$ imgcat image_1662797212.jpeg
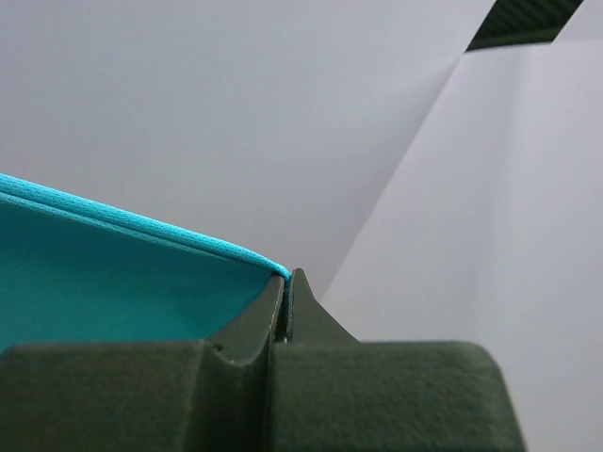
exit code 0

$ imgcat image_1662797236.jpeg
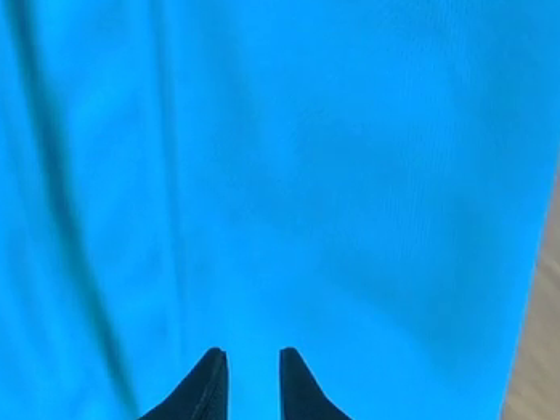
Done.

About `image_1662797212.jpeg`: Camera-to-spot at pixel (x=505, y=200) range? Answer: 0.62 meters.
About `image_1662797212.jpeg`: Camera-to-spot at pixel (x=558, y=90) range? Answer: 0.58 meters.
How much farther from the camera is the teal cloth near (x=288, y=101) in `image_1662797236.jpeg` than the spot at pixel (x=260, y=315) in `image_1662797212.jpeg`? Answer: 0.05 meters.
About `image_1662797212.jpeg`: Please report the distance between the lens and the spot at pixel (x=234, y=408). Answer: 0.05 meters.
